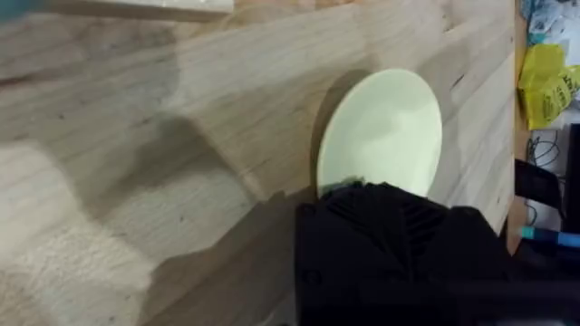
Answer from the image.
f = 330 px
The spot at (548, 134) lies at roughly 180.2 cm from the camera.
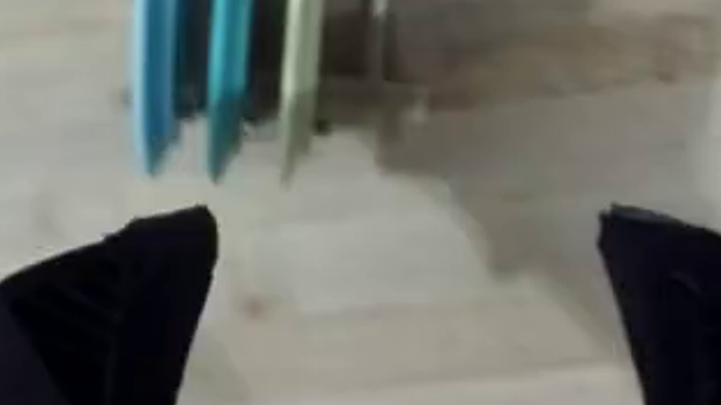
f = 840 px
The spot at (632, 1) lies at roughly 35.3 cm from the camera.
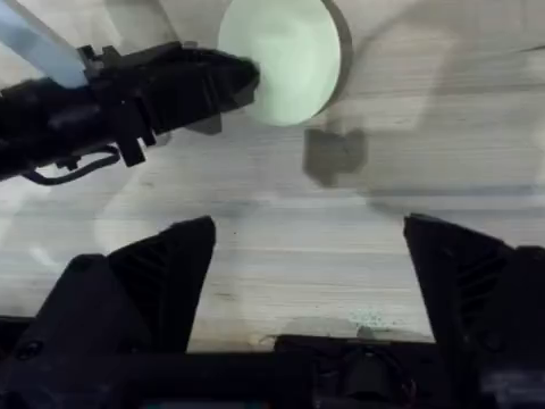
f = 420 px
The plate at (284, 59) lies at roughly 35.4 cm from the camera.
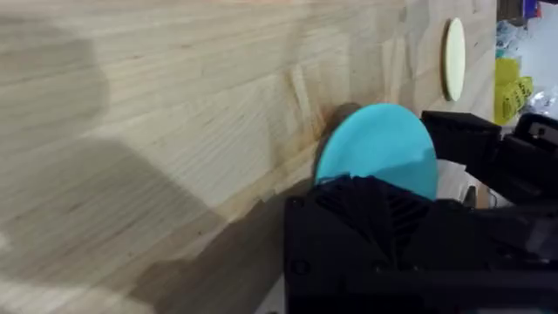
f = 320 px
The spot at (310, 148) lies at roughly 18.8 cm from the camera.
